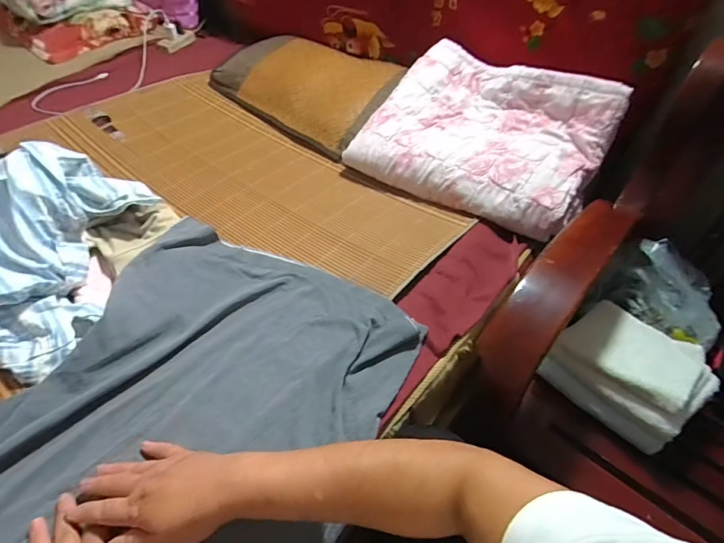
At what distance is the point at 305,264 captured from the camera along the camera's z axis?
2.239 feet

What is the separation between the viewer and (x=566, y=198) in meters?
0.680

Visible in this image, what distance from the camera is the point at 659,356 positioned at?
1.909ft

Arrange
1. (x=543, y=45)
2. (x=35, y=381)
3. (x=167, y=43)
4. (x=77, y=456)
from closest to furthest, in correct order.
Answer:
(x=77, y=456) < (x=35, y=381) < (x=543, y=45) < (x=167, y=43)

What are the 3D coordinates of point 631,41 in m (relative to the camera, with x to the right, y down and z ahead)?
(0.474, -0.405, 0.708)

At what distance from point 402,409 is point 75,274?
0.518 m

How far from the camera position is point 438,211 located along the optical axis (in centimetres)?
76.0

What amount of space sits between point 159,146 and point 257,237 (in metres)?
0.449

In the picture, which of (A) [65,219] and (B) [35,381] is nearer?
(B) [35,381]

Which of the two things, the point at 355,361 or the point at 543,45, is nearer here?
the point at 355,361

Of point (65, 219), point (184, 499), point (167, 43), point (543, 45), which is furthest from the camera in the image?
point (167, 43)

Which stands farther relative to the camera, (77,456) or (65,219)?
(65,219)

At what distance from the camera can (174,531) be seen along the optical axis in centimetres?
36.0

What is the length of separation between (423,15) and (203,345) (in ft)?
2.907

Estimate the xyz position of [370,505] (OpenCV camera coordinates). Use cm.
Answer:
(0.7, 20.4, 35.0)

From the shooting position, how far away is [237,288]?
2.094 feet

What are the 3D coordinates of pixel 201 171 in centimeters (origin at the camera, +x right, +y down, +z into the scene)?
(-36.3, -22.8, 90.9)

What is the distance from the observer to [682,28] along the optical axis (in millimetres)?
674

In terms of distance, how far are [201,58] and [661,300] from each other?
1.451 metres

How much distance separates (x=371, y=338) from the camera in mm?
552

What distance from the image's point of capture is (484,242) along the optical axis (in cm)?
69.1

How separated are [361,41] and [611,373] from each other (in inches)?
39.75

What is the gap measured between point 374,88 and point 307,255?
1.700 feet
